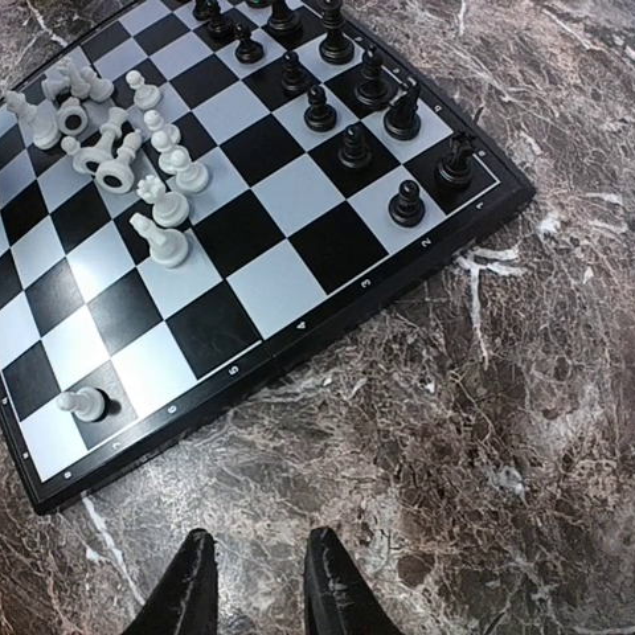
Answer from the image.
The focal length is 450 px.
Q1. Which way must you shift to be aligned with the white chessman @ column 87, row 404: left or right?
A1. left

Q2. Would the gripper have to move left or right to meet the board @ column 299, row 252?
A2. right

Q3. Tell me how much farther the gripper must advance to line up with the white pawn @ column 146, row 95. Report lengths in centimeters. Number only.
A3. 19.2

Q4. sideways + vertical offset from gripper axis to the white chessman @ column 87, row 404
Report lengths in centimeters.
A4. left: 7.6; down: 2.8

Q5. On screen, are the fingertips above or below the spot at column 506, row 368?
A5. below

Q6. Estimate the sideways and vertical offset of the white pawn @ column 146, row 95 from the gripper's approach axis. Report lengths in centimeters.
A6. left: 6.3; up: 10.1

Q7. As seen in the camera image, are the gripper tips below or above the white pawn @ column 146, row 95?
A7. below

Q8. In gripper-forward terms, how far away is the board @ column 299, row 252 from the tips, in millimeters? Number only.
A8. 123

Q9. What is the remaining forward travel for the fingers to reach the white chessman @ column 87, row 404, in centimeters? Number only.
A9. 9.1

